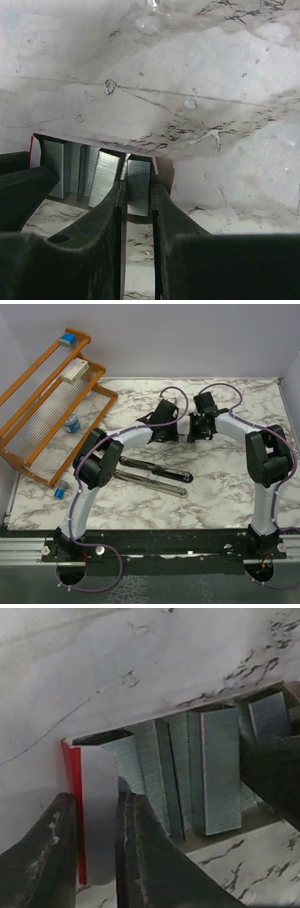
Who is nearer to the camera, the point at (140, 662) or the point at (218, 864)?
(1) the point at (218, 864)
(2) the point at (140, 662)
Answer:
2
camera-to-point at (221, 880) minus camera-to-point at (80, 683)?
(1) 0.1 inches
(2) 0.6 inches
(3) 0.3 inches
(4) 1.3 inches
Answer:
4
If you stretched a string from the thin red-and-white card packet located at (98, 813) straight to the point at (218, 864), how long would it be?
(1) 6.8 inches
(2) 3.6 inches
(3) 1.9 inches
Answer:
3
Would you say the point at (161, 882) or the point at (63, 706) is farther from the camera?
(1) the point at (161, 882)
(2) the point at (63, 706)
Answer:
2
